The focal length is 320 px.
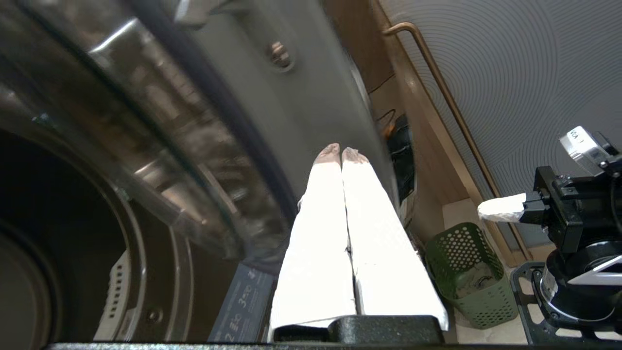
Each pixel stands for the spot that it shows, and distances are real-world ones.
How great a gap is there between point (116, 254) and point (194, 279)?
133mm

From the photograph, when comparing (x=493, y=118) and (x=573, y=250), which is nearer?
(x=573, y=250)

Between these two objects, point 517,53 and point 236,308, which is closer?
point 236,308

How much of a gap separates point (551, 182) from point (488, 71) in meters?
0.585

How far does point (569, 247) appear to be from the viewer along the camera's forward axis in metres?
0.380

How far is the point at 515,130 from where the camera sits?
99.9cm

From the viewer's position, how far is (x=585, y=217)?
1.202 ft

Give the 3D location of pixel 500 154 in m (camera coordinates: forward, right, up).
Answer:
(1.050, 0.619, 0.073)

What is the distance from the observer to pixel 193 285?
561mm

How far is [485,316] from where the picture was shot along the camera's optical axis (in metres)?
1.442

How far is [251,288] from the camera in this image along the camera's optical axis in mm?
671

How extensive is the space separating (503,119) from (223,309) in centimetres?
94.7

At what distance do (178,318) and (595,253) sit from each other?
58.6 centimetres

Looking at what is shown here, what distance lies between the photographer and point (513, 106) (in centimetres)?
94.6

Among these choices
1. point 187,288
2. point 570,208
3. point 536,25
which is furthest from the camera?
point 536,25

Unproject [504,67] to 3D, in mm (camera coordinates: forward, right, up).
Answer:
(864, 519, 294)

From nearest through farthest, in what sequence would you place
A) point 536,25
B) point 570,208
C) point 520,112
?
point 570,208
point 536,25
point 520,112

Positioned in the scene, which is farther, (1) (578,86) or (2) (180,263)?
(1) (578,86)

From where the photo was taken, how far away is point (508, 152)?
104.3cm

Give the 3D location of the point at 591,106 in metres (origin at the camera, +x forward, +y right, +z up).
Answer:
(0.892, 0.781, 0.194)

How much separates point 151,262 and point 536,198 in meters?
0.585

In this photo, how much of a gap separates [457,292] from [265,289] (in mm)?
1323

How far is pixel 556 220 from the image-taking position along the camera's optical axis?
389 millimetres
